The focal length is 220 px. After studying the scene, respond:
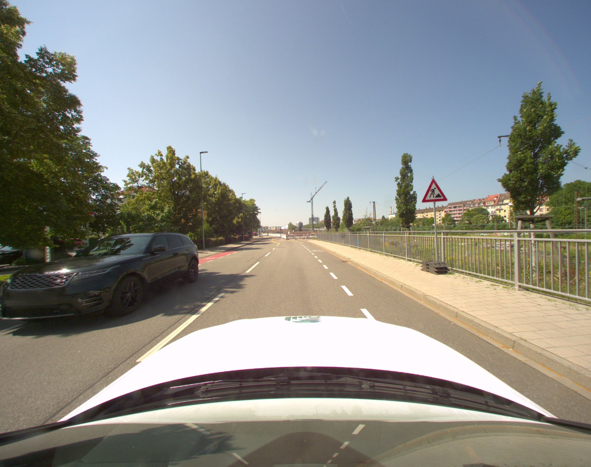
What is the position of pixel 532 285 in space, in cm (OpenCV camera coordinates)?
(486, 110, 461)

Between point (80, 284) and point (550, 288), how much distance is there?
9315 millimetres

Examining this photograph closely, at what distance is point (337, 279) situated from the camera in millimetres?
7064

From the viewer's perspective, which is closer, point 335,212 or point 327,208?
point 335,212

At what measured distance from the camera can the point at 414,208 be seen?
1289cm

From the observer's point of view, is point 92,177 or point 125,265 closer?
point 125,265

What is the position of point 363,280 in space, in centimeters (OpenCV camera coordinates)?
(198, 149, 690)

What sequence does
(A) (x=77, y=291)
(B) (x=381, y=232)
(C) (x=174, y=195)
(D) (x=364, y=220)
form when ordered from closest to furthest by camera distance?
(A) (x=77, y=291)
(B) (x=381, y=232)
(D) (x=364, y=220)
(C) (x=174, y=195)

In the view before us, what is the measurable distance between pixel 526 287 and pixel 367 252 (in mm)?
9240

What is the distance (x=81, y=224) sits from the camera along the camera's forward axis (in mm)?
8704

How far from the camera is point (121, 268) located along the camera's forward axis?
4.45 m

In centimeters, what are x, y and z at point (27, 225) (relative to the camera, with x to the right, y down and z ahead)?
(-995, -24, 807)

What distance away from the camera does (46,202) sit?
8.27 m

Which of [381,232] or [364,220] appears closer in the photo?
[381,232]

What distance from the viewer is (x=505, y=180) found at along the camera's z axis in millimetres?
6343

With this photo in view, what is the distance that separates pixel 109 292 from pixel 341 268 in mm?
7540

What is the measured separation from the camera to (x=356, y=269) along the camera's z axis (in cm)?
910

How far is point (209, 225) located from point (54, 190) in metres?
23.2

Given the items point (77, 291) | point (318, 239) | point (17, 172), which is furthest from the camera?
point (318, 239)

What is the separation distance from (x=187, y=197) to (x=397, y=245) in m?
20.2

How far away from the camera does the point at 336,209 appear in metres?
34.4

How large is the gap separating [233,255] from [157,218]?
326 inches

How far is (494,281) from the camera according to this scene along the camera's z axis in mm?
5665
